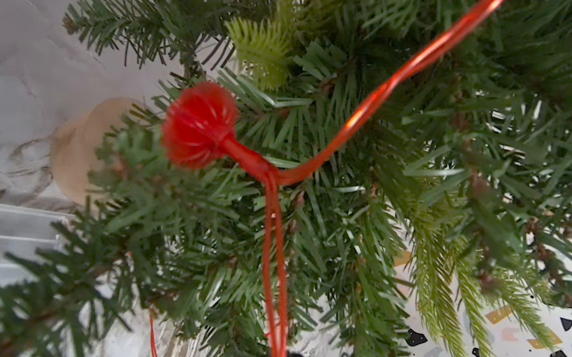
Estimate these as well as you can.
The spot at (281,86) has a depth from the camera of 5.2 inches.
The spot at (8,316) lies at roughly 3.1 inches from the camera.
From the spot at (253,270) to the spot at (281,86) it is 2.5 inches.
Comparing the spot at (302,117) and the spot at (424,99), the more distant object is the spot at (302,117).
The spot at (253,270) sits 5.0 inches from the camera.
The estimated distance from the spot at (242,233) to the spot at (424,99) is 2.8 inches.
